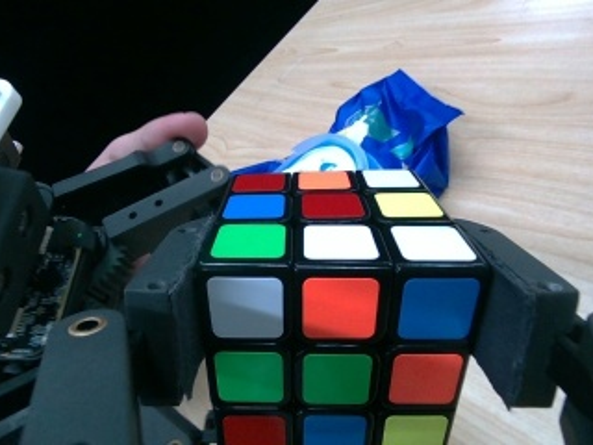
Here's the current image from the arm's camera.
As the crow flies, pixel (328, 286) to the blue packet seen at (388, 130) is 0.239m.
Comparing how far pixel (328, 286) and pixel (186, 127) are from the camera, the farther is pixel (186, 127).
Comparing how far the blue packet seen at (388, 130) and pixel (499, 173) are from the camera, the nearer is pixel (499, 173).
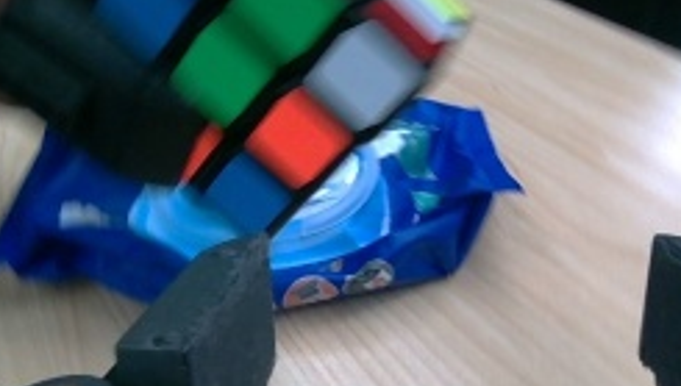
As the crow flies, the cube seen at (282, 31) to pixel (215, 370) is 0.062m.
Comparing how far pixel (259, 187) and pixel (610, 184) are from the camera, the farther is pixel (610, 184).
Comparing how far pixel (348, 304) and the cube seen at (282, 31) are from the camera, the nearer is the cube seen at (282, 31).
